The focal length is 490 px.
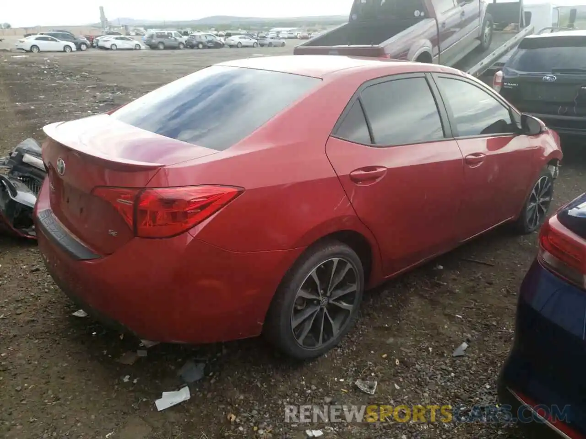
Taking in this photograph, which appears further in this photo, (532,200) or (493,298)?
(532,200)

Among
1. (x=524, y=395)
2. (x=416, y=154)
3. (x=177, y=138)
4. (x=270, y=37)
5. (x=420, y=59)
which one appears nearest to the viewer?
(x=524, y=395)

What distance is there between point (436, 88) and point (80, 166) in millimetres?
2392

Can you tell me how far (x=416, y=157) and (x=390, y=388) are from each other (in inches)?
54.7

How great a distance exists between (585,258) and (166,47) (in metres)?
47.4

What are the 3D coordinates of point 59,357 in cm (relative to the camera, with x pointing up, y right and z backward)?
(-79, -133, -279)

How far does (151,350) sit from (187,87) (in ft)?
5.38

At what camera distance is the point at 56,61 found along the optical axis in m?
24.5

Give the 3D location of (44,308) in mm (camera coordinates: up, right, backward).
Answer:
(-591, -1651, -3240)

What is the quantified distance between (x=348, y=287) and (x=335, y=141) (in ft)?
2.89

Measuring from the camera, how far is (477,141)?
11.8 feet

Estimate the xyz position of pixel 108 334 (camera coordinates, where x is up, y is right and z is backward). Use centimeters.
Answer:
(-71, -113, -299)

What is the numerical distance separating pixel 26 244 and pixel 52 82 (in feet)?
44.3

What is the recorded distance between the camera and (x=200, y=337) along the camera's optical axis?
2367 millimetres

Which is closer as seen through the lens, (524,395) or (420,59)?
(524,395)

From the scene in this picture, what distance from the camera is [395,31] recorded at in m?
8.47

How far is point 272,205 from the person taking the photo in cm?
232

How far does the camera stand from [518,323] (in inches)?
81.1

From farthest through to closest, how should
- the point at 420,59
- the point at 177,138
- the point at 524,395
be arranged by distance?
the point at 420,59
the point at 177,138
the point at 524,395

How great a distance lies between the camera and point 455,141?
3.40m

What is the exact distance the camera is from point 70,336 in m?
2.96

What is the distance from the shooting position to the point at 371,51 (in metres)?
6.84

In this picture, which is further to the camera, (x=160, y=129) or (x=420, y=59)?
(x=420, y=59)
